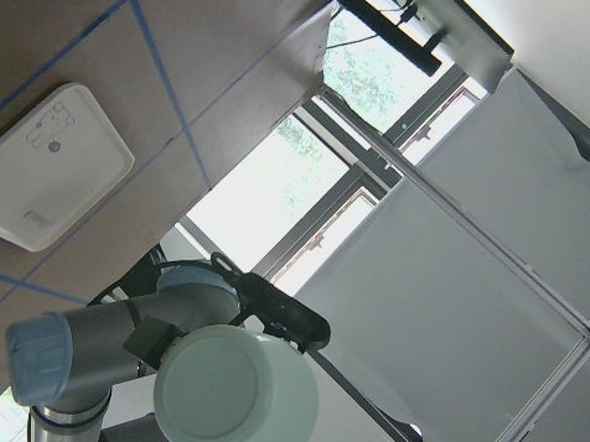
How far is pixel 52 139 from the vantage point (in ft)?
2.50

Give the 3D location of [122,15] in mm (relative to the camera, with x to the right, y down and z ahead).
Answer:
(-213, -253, 704)

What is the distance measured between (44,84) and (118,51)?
0.354ft

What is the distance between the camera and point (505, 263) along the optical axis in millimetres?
1712

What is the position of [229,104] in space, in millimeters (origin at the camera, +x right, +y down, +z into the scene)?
(-123, -220, 1088)

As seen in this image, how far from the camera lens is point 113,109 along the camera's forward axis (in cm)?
82.2

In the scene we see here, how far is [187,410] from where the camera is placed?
1.318ft

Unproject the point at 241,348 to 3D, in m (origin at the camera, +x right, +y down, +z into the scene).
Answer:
(-0.039, 0.093, 0.417)

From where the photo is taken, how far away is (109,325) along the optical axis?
1.758 ft

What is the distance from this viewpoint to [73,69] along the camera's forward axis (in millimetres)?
706

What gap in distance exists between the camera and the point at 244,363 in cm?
41.0

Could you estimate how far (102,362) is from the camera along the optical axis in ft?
1.68

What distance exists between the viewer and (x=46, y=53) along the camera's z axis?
65.1 cm
